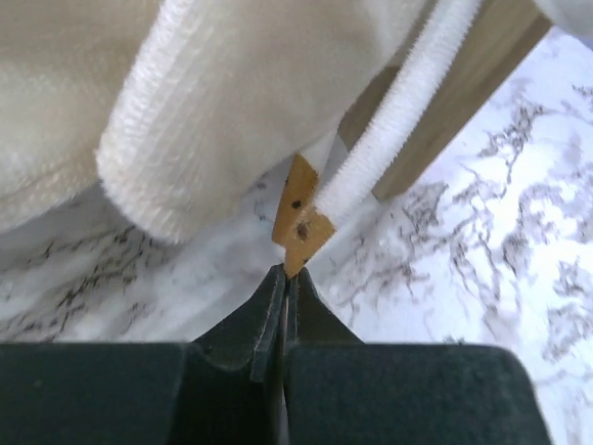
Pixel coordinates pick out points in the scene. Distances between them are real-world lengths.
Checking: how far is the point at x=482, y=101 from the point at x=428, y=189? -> Somewhere around 8 centimeters.
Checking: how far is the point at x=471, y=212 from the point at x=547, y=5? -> Somewhere around 15 centimeters.
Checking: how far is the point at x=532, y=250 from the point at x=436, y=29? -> Somewhere around 17 centimeters.
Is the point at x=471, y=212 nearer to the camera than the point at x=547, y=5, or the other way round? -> The point at x=547, y=5 is closer to the camera.
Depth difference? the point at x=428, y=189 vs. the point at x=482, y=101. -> Depth difference is 7 centimeters.
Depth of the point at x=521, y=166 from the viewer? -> I'd say 25 centimeters.
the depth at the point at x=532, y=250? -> 22 centimeters from the camera.
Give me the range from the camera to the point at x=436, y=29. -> Close to 9 centimeters.
